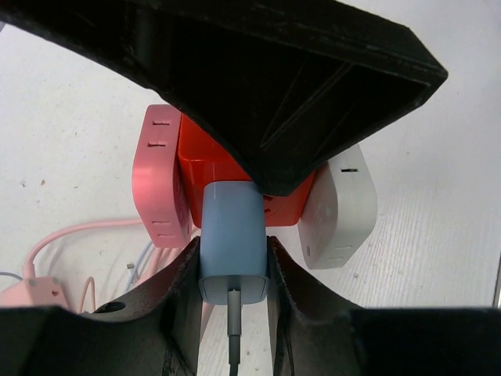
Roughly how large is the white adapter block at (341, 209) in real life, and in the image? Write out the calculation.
Physical size ≈ 5.9 cm
Opposite edges: (319, 269), (362, 153)
Size in the image = √((362 - 319)² + (269 - 153)²) = 124 px
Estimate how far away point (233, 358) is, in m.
0.115
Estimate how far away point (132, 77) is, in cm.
6.2
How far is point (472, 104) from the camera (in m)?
0.318
